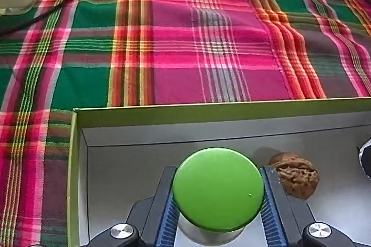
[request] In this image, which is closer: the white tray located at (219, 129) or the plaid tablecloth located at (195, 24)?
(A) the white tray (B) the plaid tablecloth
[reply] (A) the white tray
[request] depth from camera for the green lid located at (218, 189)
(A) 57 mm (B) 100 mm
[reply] (B) 100 mm
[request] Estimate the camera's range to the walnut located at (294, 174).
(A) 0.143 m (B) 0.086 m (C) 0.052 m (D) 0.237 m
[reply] (A) 0.143 m
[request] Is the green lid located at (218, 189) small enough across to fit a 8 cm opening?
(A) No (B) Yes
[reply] (B) Yes
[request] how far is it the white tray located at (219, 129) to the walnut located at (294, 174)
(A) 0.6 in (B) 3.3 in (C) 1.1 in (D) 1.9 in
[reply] (D) 1.9 in
